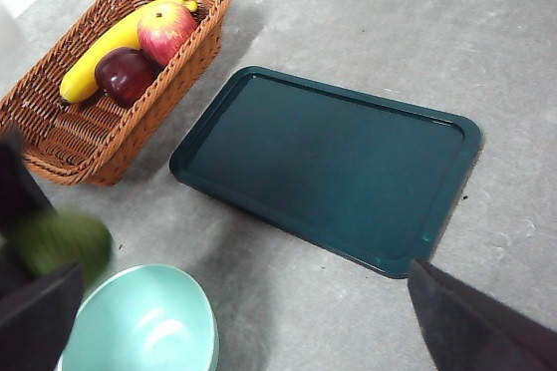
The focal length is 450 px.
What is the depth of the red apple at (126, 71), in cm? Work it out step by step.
Actual size: about 5.8 cm
Opposite edges: (106, 92), (143, 55)
Size in pixels = sqrt((143 - 106)^2 + (92 - 55)^2) = 52 px
Depth = focal length * actual size / size in pixels = 450 * 5.8 / 52 = 50.2 cm
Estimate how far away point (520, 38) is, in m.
0.440
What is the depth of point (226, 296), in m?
0.380
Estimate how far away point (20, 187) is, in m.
0.245
